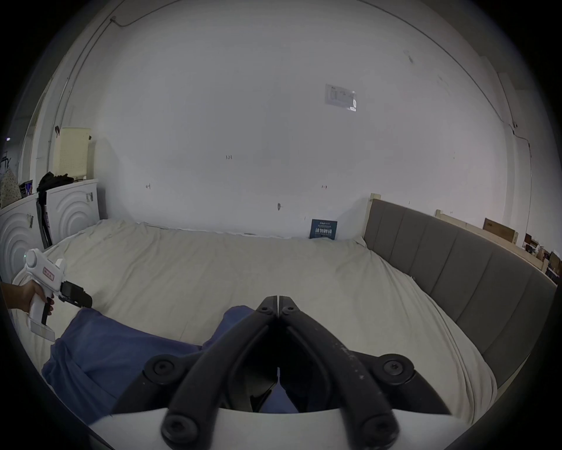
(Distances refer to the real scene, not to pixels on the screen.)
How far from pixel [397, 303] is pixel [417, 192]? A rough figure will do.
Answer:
1.07m
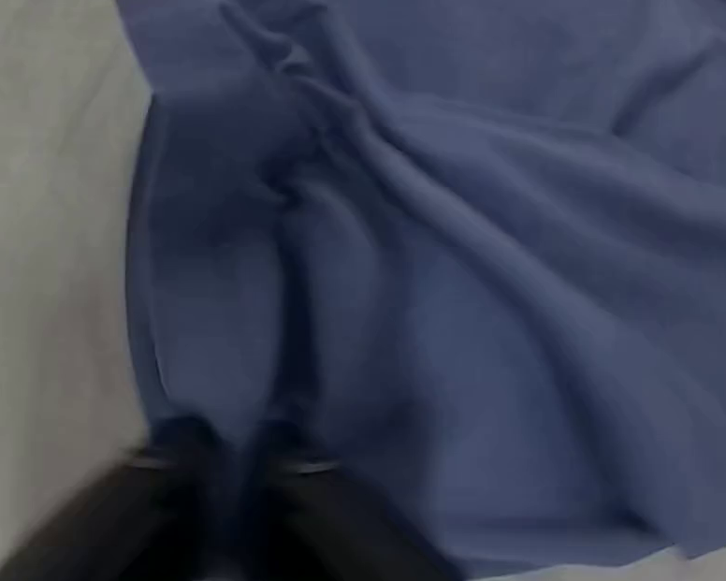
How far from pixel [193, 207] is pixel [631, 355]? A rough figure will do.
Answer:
0.16m
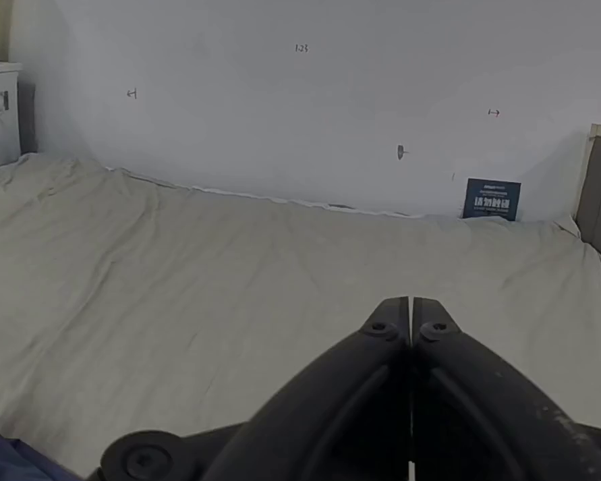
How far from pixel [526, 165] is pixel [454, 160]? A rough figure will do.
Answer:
0.24m
